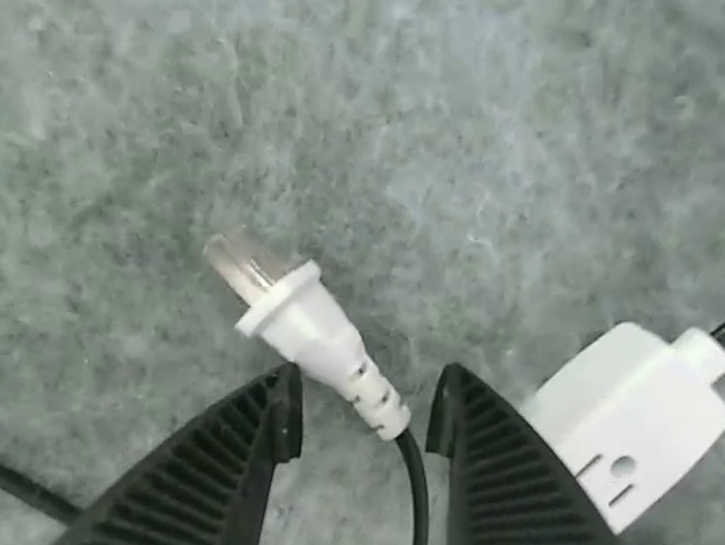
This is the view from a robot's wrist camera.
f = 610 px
greater camera distance (pixel (514,502), the white two-prong plug at (294,319)): white two-prong plug at (294,319)
the white outlet socket at (629,415) depth from viewpoint (cm): 13.6
lens-to-pixel (283,98) distance (cm): 13.3
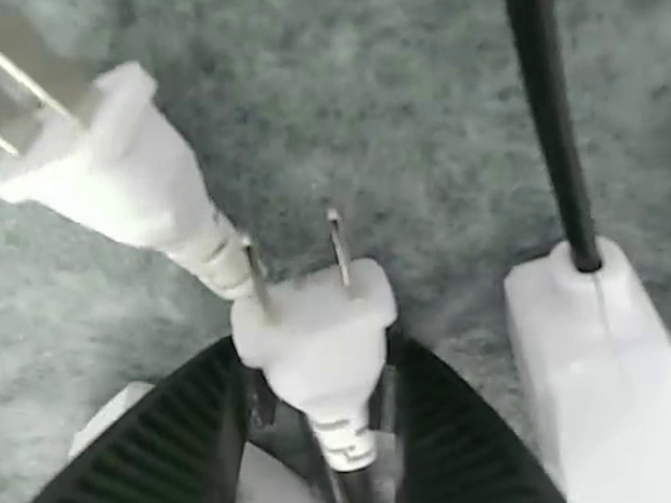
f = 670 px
the white two-prong plug at (309,321) depth from viewpoint (cm): 10.2
lens-to-pixel (97,460) distance (cm): 9.2
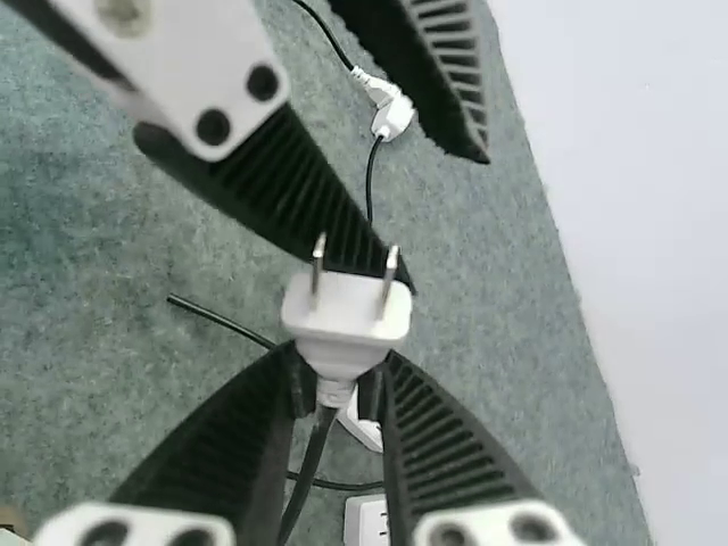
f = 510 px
the white two-prong plug at (342,313) depth from viewpoint (cm): 9.8
lens-to-pixel (178,223) distance (cm): 32.2
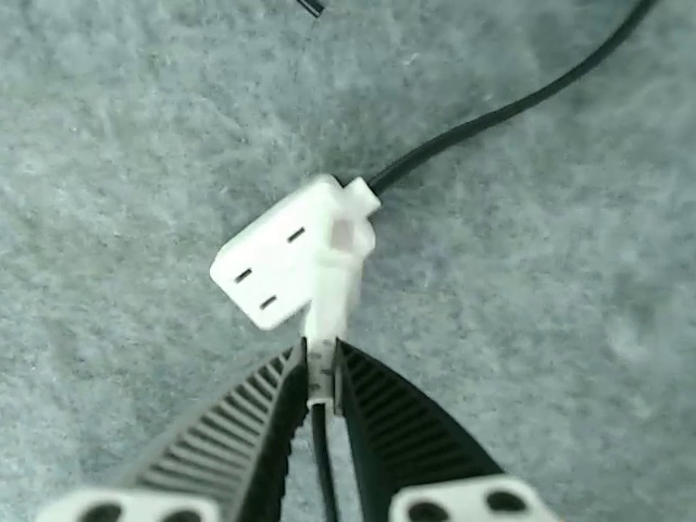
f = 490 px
pixel (510,52) depth from viewpoint (cm): 14.7
lens-to-white two-prong plug at (338,266) distance (cm): 15.1
